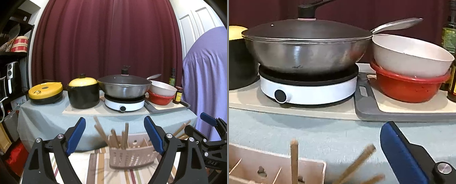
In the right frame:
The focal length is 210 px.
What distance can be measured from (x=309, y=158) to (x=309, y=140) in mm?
40

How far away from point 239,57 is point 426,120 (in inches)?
20.14

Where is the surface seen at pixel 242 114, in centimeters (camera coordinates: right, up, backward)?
(-23.2, -5.8, -45.5)

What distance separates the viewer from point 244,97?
51.5 centimetres

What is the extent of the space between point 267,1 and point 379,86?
0.62 metres

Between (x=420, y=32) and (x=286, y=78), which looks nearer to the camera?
(x=286, y=78)

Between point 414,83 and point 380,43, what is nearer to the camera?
point 414,83

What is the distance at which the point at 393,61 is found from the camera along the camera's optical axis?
463mm

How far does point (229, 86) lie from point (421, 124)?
515mm

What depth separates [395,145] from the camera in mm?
111

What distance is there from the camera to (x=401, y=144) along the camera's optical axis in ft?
0.35

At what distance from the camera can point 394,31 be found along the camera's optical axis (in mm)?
798

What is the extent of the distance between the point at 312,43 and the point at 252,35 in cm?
14.7

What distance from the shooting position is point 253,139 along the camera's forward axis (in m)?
0.41

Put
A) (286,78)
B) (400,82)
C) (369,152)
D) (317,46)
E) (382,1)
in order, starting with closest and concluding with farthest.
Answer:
1. (369,152)
2. (317,46)
3. (286,78)
4. (400,82)
5. (382,1)

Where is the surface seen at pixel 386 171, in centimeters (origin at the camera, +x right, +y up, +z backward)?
(9.3, -15.8, -39.9)

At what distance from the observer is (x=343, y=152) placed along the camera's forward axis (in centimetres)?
40.8

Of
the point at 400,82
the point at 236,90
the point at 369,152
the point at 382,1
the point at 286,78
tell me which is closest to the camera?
the point at 369,152

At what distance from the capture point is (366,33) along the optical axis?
1.593ft

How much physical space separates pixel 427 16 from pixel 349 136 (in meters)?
0.67

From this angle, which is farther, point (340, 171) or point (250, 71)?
point (250, 71)

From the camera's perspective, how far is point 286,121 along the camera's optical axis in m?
0.45

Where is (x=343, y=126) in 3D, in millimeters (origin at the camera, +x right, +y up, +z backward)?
(3, -76, -455)
